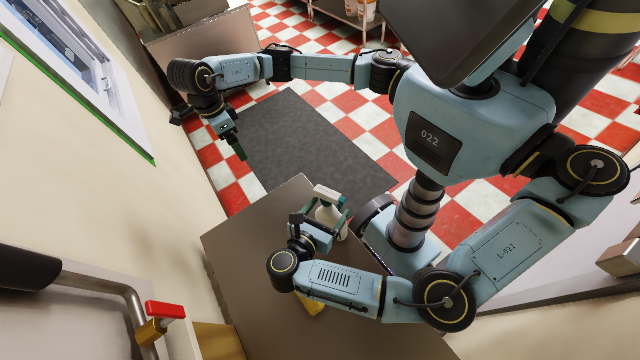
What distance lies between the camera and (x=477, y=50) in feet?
0.882

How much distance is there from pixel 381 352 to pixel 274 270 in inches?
15.69

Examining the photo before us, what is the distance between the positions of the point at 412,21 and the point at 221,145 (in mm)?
2246

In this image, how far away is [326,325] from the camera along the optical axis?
2.159ft

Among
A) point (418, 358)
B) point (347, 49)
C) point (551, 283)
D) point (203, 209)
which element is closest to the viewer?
point (418, 358)

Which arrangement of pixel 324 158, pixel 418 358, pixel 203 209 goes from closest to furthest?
pixel 418 358, pixel 203 209, pixel 324 158

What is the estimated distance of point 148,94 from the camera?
179.9 centimetres

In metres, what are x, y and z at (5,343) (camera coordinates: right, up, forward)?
(-0.321, -0.167, 0.239)

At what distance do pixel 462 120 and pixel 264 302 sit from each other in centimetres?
71.1

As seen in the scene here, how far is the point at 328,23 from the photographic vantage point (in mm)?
3469

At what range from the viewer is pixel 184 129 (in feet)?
7.892

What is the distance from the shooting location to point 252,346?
25.71 inches

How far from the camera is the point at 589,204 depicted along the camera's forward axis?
370 mm

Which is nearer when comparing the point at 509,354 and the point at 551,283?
the point at 509,354

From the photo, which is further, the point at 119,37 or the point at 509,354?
the point at 119,37

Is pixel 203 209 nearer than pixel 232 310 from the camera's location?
No

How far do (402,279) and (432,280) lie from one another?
0.182 feet

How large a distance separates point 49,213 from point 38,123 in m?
0.251

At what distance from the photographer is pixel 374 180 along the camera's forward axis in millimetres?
1852

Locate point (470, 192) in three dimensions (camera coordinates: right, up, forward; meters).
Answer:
(1.096, -0.091, 1.701)

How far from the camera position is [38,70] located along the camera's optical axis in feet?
2.019

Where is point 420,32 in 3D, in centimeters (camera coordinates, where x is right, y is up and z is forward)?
(14.9, 21.9, 34.6)

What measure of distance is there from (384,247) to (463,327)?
923 mm
